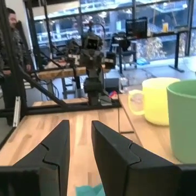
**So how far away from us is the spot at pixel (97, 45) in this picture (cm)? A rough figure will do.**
Its depth is about 68 cm.

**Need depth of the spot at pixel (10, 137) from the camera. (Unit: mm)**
673 mm.

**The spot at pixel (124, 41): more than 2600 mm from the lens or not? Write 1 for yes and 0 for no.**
1

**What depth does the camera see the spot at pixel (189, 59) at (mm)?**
Somewhere near 4962 mm.

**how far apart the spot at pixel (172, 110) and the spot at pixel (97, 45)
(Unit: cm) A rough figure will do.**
I get 46 cm.

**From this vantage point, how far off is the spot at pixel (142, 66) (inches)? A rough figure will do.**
The depth is 196 in.

